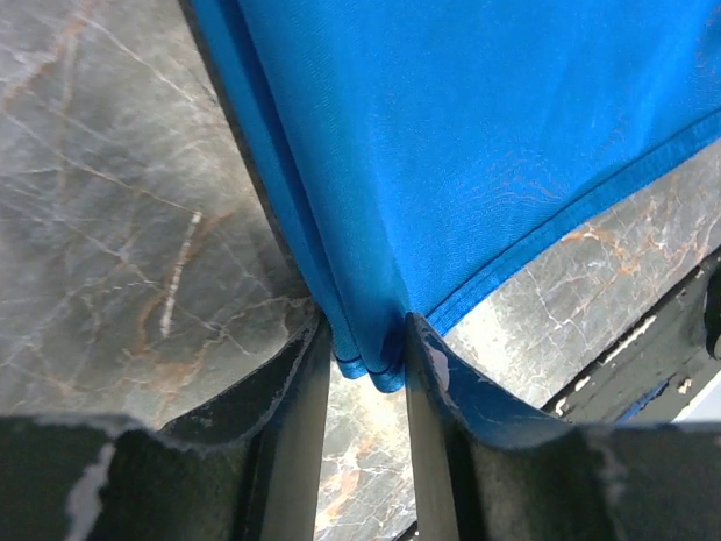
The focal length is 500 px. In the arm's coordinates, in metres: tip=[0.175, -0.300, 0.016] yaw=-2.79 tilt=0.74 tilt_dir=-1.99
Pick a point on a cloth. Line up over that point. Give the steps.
Cloth: pixel (463, 109)
Where the gripper would land: (364, 326)
Error right in the image ≈ 0.039 m
Error up in the image ≈ 0.059 m
Image right, in the arm's axes = (cos(yaw), sin(yaw)) = (cos(-2.79), sin(-2.79)) = (-0.939, -0.344)
Image up, in the arm's axes = (-sin(yaw), cos(yaw)) = (0.344, -0.939)
Move = error right × image right + error up × image up = 0.039 × (-0.939, -0.344) + 0.059 × (0.344, -0.939) = (-0.016, -0.069) m
Goal = tip + move = (0.175, -0.300) + (-0.016, -0.069) = (0.159, -0.369) m
Distance to move = √((-0.016)² + (-0.069)²) = 0.071 m
Lined up before the move (within 0.02 m)? 0.071 ≥ 0.02, so no
